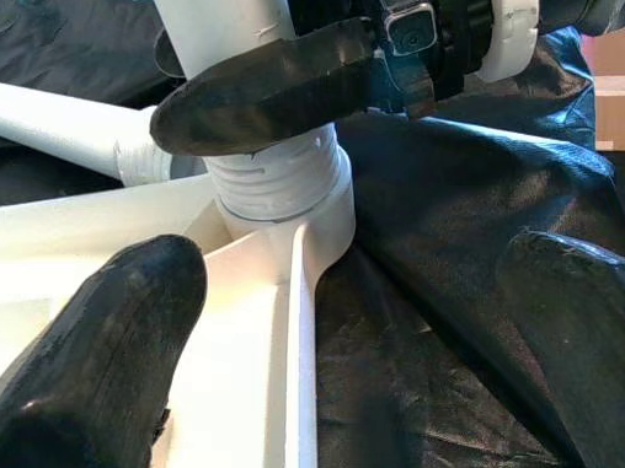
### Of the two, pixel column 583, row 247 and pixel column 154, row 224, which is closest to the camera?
Looking at pixel column 583, row 247 and pixel column 154, row 224, what sits nearer the lens is pixel column 583, row 247.

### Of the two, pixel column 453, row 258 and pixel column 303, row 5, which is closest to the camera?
Looking at pixel column 453, row 258 and pixel column 303, row 5, what sits nearer the lens is pixel column 303, row 5.

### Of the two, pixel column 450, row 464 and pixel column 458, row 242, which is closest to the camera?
Looking at pixel column 450, row 464 and pixel column 458, row 242, what sits nearer the lens is pixel column 450, row 464.

